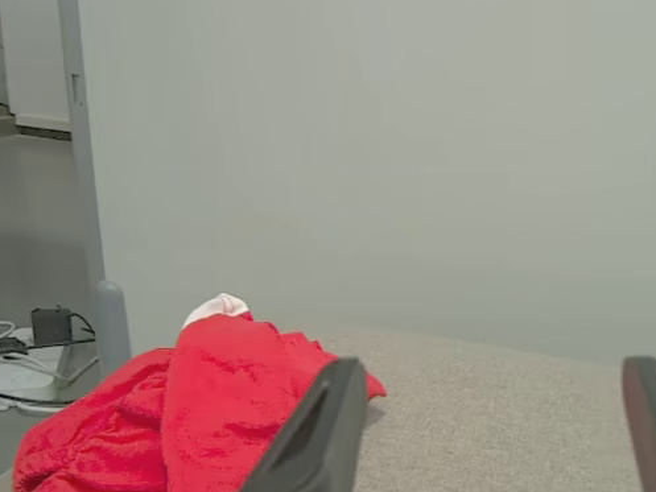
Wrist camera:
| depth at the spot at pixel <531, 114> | 71 cm |
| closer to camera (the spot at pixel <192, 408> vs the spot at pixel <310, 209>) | The spot at pixel <192, 408> |
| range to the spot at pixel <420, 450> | 36 cm |
